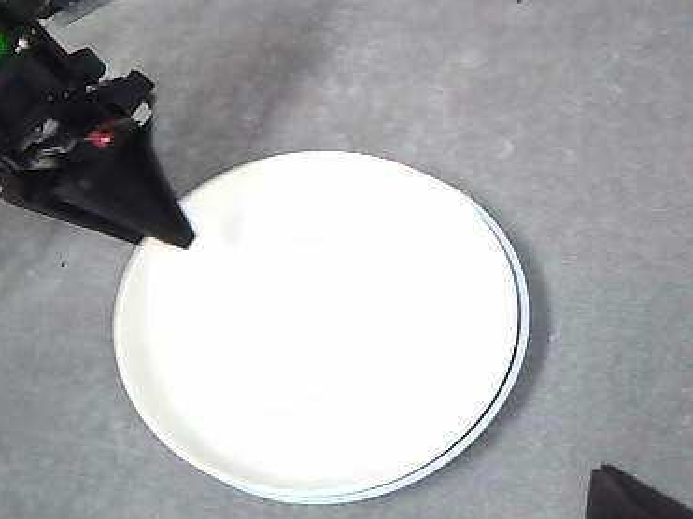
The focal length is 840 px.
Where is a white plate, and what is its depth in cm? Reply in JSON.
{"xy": [320, 327], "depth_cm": 45.4}
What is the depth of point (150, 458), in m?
0.436
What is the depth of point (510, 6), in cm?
55.3
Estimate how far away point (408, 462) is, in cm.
39.0
